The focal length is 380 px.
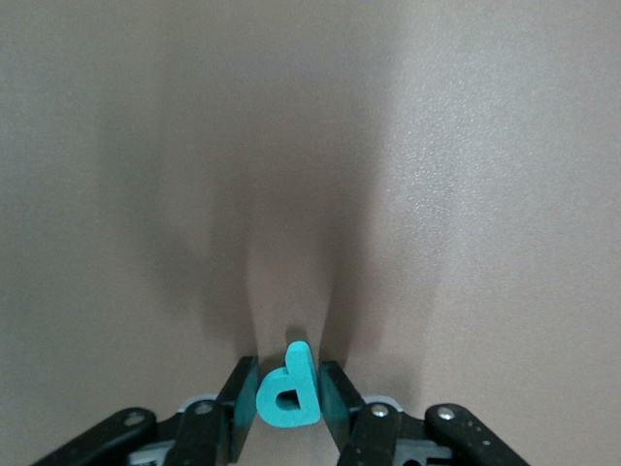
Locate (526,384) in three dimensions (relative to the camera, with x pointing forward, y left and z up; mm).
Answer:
(147, -84, -58)

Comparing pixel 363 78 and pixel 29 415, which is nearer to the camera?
pixel 363 78

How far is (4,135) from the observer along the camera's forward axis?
0.489 ft

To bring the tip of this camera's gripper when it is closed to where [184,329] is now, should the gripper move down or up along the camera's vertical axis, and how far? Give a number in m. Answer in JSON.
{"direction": "up", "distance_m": 0.024}

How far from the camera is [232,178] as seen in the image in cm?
14.5

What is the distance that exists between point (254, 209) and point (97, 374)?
99 mm

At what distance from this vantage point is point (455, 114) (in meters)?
0.14

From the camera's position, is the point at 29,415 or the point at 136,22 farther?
the point at 29,415

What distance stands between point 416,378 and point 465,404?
2.2cm

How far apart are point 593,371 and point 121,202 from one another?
0.20 m

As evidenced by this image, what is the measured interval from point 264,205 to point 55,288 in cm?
9.5

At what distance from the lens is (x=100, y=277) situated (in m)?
0.15

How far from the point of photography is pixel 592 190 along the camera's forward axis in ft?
0.45

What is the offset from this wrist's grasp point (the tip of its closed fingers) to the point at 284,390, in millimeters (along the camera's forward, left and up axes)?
(-23, 0, 5)

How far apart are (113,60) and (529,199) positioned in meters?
0.17

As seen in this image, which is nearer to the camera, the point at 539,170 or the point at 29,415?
the point at 539,170

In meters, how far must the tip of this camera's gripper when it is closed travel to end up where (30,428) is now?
0.12

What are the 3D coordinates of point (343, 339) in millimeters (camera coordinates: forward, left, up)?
(149, -12, -41)

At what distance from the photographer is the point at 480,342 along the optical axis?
5.76 inches

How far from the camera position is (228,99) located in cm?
14.1

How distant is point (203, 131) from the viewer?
0.470 ft

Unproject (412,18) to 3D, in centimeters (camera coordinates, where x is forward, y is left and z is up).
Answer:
(13.4, -3.6, 7.8)

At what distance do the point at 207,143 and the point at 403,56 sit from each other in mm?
79

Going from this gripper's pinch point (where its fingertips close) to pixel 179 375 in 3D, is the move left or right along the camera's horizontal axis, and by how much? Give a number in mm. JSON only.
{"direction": "left", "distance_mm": 46}

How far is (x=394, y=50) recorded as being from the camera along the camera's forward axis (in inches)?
5.35
